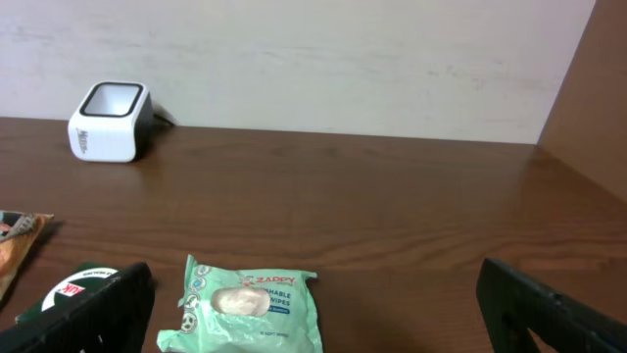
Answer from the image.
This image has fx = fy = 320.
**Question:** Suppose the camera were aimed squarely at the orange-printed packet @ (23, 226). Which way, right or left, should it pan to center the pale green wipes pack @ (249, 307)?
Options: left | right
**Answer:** right

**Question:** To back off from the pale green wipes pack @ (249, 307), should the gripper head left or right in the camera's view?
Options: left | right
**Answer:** right

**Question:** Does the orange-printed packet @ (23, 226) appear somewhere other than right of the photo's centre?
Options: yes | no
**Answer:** yes

